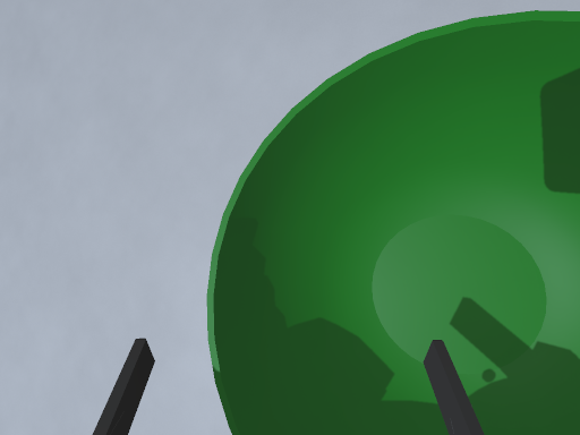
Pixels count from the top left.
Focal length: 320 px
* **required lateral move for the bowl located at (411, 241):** right
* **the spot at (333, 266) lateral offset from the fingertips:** 2 centimeters right
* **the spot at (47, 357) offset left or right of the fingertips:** 19 centimeters left
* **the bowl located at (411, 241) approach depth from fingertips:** 6 centimeters
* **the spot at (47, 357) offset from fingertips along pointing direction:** 7 centimeters
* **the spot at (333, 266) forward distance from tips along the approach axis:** 5 centimeters
